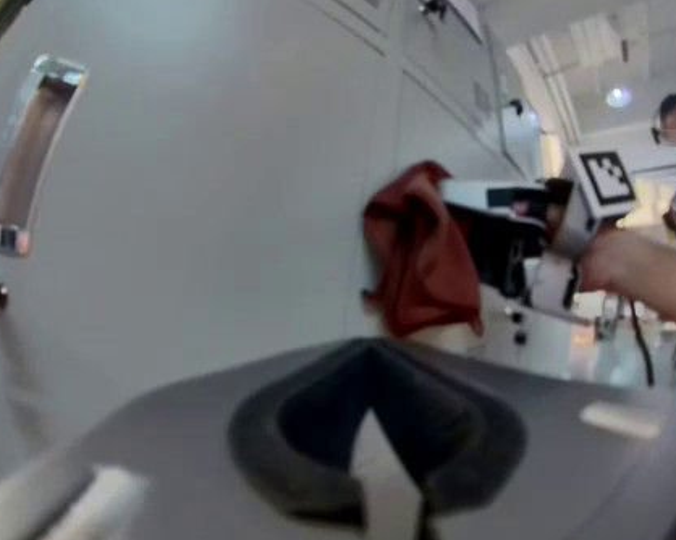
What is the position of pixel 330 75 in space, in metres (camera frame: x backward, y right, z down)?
(-0.163, -0.010, -0.161)

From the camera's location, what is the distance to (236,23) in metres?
0.116

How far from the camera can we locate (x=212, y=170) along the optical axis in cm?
13.1

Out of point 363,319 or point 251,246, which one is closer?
point 251,246

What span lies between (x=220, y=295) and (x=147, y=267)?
43mm

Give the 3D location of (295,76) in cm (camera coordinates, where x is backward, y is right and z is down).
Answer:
(-14.8, -3.7, -14.3)

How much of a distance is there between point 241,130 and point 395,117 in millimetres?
154

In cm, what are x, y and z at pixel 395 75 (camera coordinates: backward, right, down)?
(-20.3, 5.8, -20.7)

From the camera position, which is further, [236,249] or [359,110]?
[359,110]

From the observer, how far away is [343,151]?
17.8 centimetres

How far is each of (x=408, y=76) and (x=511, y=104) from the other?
0.355 m

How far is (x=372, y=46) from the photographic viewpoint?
7.19 inches

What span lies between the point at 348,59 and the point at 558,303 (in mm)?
283

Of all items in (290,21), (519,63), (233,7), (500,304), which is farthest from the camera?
(519,63)

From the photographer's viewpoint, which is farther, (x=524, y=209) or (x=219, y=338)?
(x=524, y=209)

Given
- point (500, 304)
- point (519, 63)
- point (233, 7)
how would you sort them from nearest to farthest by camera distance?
point (233, 7) < point (500, 304) < point (519, 63)

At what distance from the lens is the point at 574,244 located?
5.40 inches

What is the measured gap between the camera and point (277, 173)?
0.500ft

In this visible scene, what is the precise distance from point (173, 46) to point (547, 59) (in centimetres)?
613.4

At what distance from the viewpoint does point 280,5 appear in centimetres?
12.8

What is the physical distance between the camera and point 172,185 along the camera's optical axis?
12.0cm

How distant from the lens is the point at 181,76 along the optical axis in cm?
10.9

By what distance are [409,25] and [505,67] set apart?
46.7 centimetres
